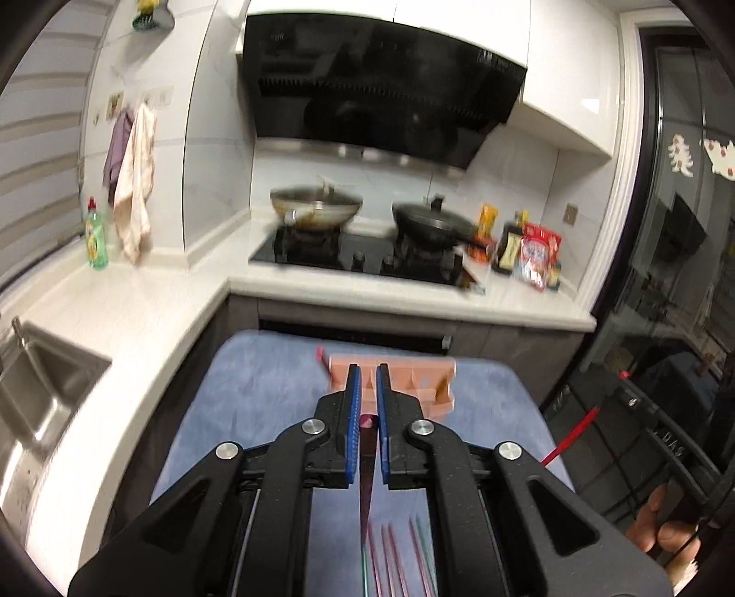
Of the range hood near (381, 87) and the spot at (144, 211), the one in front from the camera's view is the spot at (144, 211).
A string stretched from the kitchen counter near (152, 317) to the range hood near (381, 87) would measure 0.90 m.
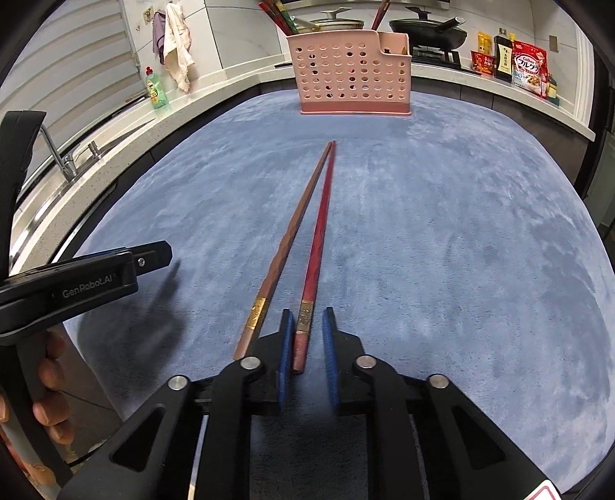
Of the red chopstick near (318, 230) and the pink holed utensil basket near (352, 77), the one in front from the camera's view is the red chopstick.
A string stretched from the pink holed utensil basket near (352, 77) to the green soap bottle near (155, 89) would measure 0.96 m.
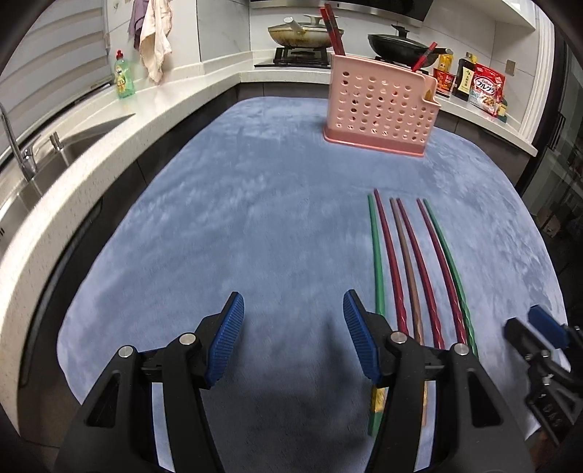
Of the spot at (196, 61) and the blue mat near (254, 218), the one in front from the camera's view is the blue mat near (254, 218).
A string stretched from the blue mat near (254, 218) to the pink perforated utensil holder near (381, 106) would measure 0.25 m.
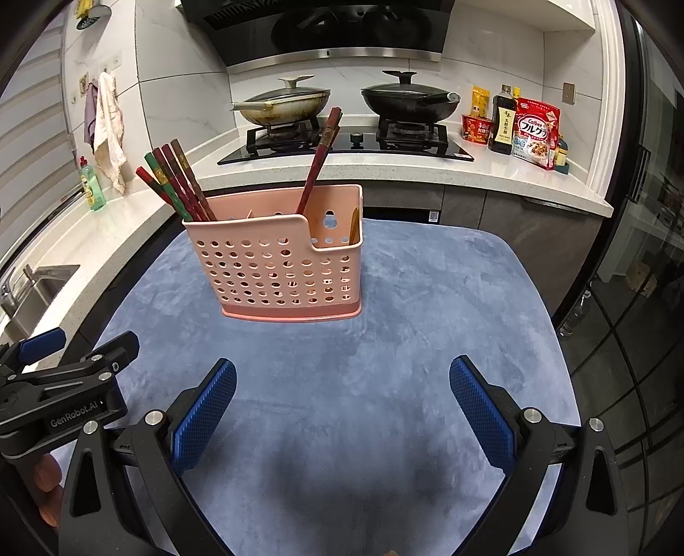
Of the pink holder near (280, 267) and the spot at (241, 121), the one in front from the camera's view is the pink holder near (280, 267).
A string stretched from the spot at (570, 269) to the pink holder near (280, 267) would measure 1.00 m.
